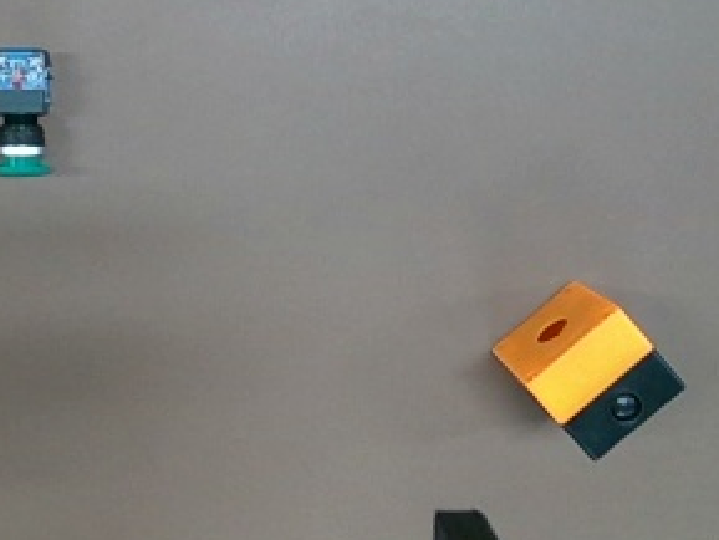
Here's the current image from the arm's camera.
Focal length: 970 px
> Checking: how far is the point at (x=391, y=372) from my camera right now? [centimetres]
66.3 centimetres.
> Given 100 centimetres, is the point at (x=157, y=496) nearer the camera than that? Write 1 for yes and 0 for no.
1
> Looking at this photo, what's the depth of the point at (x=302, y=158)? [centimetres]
62.3 centimetres.
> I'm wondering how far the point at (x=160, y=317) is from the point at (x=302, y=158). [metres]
0.141 metres.
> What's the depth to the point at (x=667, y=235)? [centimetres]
67.0 centimetres.
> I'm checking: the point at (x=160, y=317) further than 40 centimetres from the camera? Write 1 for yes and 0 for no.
1
